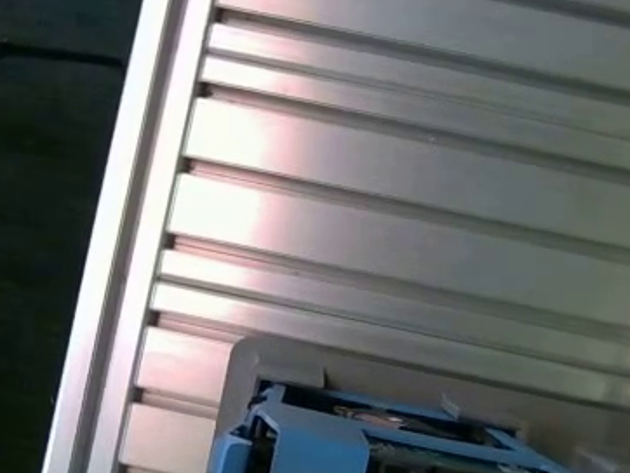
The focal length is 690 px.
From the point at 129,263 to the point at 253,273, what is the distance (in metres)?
0.064

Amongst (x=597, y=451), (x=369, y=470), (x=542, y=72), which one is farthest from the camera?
(x=542, y=72)

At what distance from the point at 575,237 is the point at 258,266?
162 mm

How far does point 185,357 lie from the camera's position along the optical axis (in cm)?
34.6

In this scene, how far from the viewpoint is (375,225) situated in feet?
1.152

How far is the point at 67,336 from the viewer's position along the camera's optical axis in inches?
46.04

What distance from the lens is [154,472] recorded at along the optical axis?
13.43 inches

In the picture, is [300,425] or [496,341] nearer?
[300,425]

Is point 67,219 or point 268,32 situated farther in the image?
point 67,219

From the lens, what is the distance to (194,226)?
35.2 centimetres

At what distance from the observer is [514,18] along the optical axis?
0.359 meters

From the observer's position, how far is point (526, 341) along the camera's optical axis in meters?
0.346

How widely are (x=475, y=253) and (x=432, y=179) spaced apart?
4.3cm

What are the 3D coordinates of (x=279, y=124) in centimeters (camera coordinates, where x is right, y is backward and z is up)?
(-1.8, -35.6, 5.7)

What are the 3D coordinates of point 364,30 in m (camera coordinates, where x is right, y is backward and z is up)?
(0.025, -0.360, 0.105)

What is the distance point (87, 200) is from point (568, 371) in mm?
998

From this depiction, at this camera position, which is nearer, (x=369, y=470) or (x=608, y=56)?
(x=369, y=470)

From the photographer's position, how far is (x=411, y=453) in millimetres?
207

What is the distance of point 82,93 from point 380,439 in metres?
1.117

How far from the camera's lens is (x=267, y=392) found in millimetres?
276

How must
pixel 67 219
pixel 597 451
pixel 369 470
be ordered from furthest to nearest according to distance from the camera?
1. pixel 67 219
2. pixel 597 451
3. pixel 369 470

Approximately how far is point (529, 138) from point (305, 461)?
231 millimetres

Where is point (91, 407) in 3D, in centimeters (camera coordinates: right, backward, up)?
(-11.5, -34.8, -8.8)
